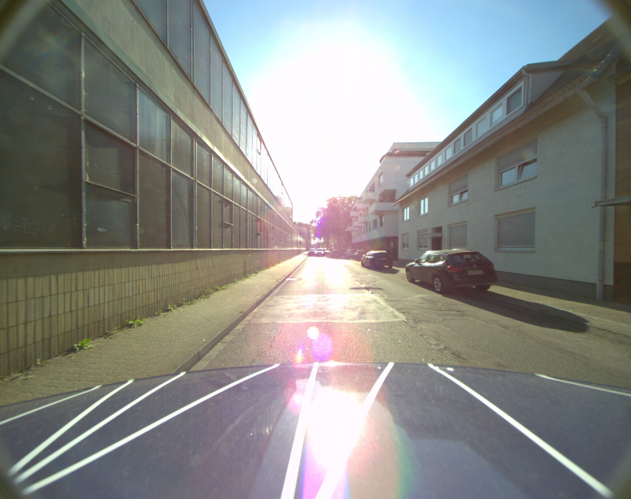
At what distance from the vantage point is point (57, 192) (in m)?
2.93

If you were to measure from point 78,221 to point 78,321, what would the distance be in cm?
143

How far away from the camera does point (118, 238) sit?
3.90m

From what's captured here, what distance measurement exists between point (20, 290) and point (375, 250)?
4093cm

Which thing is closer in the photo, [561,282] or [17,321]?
[17,321]

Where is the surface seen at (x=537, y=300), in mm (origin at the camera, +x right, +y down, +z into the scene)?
(7971, 1738, 8009)

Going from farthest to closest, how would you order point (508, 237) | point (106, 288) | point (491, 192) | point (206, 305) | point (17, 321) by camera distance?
point (491, 192)
point (508, 237)
point (206, 305)
point (106, 288)
point (17, 321)

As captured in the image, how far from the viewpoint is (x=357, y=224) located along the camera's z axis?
151 ft

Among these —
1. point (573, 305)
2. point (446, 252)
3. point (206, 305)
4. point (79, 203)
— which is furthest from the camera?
point (446, 252)

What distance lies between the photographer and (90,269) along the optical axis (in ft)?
10.6

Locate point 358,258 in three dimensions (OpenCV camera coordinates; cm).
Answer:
(582, 88, 3083)

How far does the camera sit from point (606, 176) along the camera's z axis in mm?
6097

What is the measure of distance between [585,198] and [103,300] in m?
11.9

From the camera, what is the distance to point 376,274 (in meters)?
18.1

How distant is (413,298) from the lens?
9092 mm

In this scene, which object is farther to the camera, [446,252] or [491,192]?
[446,252]

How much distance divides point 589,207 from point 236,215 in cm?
1179

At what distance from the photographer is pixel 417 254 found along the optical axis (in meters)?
18.7

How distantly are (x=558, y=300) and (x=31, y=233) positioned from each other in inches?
488

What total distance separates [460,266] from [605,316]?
11.7 ft

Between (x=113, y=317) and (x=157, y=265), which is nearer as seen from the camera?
(x=113, y=317)

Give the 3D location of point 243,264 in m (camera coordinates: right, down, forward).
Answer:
(-3.38, 0.57, 10.23)

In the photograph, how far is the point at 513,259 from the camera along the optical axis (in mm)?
9181
